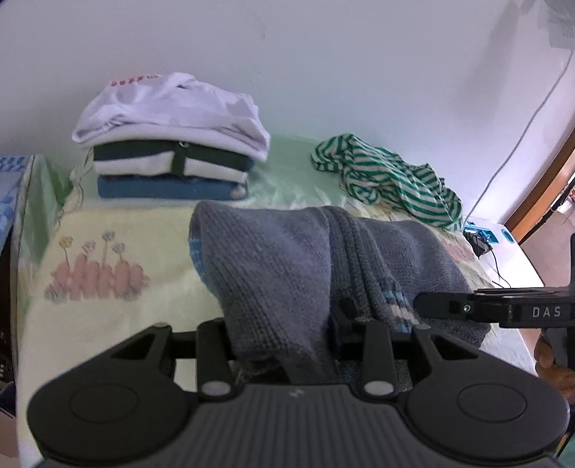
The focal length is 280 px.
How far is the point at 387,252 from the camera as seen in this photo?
0.540 ft

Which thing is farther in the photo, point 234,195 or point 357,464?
point 234,195

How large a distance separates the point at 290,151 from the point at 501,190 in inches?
39.44

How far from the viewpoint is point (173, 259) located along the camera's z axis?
31.8 cm

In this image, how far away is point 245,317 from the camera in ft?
0.317

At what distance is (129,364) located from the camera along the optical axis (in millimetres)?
63

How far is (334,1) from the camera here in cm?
39.0

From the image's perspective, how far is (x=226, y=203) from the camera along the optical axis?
1.352 ft

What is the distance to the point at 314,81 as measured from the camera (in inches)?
20.51

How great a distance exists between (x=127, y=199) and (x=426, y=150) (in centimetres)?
76.1

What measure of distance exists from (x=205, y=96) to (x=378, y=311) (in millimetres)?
380

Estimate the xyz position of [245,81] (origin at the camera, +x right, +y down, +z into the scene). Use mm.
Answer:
(-85, -302, 490)

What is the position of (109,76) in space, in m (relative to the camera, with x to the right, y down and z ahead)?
(-0.347, -0.304, 0.390)

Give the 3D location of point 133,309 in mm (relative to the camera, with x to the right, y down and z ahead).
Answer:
(-166, 79, 257)

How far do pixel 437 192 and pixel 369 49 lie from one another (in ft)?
1.188

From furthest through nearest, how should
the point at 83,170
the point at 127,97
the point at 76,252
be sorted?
the point at 83,170 → the point at 127,97 → the point at 76,252

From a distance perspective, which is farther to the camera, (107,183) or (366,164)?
(366,164)

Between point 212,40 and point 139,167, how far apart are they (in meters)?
0.288

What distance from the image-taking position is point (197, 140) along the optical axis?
0.326 metres

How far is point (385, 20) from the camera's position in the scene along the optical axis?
0.429 m

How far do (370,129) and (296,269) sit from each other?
622 mm

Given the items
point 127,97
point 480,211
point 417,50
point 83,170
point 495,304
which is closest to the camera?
point 495,304

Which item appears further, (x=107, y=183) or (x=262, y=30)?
(x=262, y=30)
